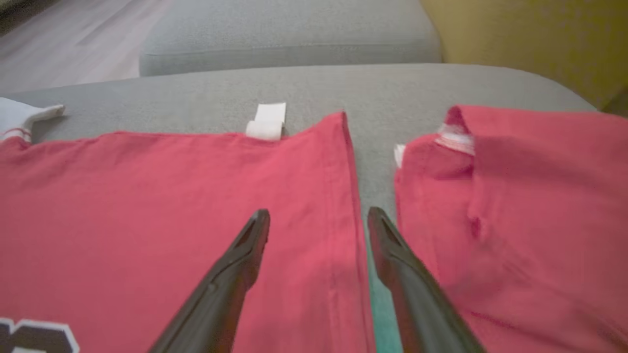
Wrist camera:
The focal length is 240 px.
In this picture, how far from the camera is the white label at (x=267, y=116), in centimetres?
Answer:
20.6 cm or so.
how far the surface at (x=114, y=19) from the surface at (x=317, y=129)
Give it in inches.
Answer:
Best guess: 80.0 in.
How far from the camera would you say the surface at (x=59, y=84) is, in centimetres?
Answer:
I'd say 101.7 cm.
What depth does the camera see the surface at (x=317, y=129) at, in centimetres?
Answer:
Depth: 18.1 cm.
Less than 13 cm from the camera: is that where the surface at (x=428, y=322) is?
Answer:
yes
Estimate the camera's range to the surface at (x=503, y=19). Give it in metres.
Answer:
The depth is 0.322 m.
